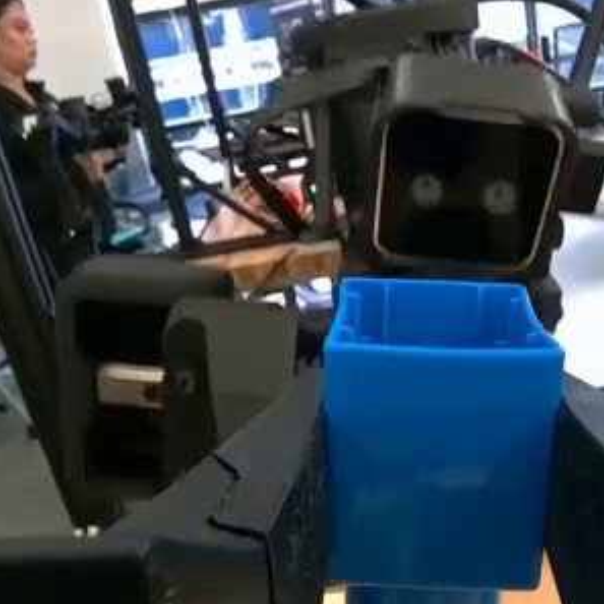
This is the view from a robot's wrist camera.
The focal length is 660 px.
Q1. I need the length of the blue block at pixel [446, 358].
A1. I'd say 1.9 inches.

